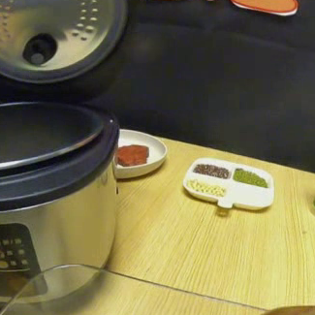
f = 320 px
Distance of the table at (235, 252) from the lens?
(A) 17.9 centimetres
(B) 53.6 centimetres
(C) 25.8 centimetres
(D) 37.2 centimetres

D

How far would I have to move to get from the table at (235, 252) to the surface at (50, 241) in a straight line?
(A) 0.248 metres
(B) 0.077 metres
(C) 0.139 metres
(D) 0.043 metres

A

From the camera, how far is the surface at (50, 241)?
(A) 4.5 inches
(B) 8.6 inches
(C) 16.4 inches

B

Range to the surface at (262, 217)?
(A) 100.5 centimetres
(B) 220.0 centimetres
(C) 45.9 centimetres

C

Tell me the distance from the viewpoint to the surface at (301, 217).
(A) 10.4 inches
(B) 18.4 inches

B

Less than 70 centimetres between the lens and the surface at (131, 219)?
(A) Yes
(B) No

A

